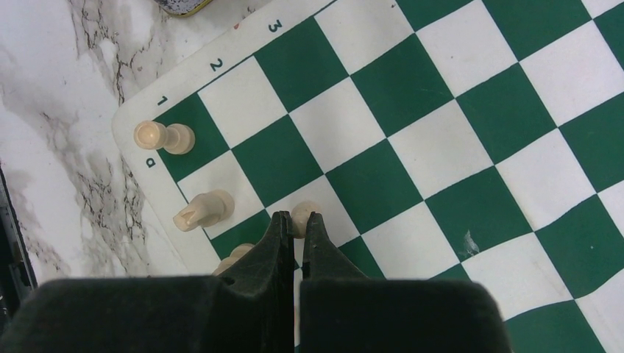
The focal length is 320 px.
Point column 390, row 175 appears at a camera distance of 16.3 cm.
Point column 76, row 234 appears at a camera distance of 18.9 cm.
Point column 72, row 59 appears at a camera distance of 18.3 cm.
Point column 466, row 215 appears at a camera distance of 16.0 cm.
